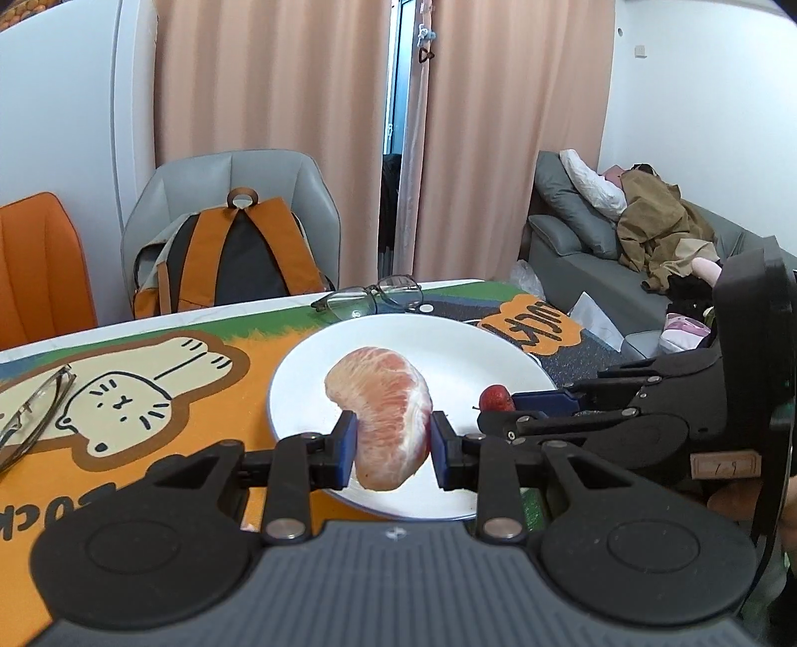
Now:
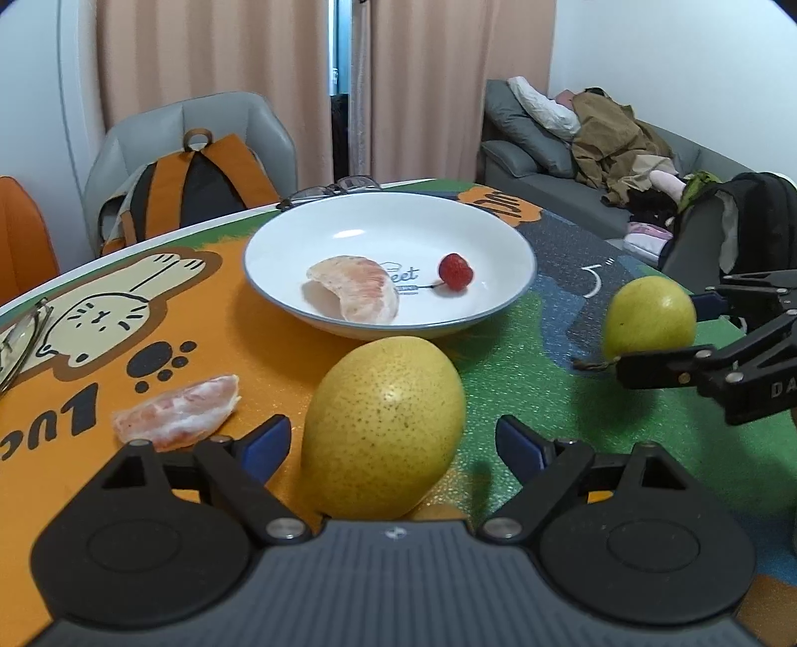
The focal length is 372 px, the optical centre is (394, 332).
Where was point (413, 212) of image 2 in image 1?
[450, 342]
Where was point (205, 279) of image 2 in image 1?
[230, 386]
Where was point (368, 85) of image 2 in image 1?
[421, 149]
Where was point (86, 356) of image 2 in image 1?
[105, 447]
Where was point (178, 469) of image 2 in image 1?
on the gripper
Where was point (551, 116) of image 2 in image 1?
[600, 194]
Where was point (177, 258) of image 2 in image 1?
[205, 348]
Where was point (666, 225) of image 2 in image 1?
[704, 317]
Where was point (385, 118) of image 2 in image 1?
[436, 185]
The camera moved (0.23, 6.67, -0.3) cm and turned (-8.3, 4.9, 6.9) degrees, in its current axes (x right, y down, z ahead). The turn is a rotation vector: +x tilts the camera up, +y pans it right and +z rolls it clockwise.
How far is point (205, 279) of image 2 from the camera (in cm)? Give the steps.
Same point in image 1: (230, 386)
Lens distortion: too large to triangulate
Depth by eye ≈ 28.4 cm
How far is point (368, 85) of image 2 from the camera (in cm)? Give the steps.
Same point in image 1: (421, 149)
Lens distortion: too large to triangulate
Depth by eye ≈ 131.1 cm
